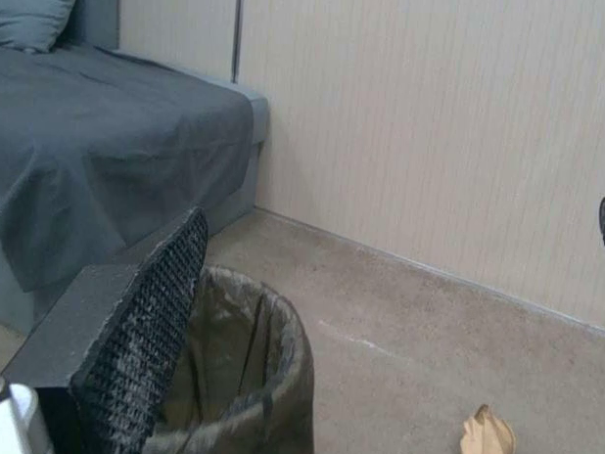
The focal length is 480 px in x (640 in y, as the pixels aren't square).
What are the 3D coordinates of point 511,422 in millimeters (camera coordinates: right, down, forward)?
(377, 265, 829)

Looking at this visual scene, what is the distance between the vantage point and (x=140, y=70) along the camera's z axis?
1.363 meters

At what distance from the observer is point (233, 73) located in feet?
4.780

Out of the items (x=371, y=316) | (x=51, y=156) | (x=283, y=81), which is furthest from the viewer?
(x=283, y=81)

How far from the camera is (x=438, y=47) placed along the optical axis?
1.176 m

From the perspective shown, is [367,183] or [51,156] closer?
[51,156]

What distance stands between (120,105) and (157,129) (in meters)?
0.103

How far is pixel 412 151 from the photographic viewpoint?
127.2 centimetres

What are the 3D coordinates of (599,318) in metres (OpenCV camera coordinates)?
(0.767, 0.179, 1.155)

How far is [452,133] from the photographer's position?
3.972 feet

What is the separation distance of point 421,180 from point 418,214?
7.5cm

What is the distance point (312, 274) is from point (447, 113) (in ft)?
1.525

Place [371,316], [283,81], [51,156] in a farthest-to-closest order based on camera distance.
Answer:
[283,81] → [371,316] → [51,156]

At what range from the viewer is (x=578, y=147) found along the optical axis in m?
1.081

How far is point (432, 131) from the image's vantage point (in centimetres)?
123.4

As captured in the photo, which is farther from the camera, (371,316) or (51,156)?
(371,316)

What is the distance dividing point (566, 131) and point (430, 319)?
18.76 inches

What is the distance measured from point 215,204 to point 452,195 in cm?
61.9

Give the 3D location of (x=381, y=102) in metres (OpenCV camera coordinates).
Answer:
(0.216, -0.252, 1.277)

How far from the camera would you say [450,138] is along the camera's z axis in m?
1.217

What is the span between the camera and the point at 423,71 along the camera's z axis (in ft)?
3.958

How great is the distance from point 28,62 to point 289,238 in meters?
0.693

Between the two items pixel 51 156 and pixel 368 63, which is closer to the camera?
pixel 51 156
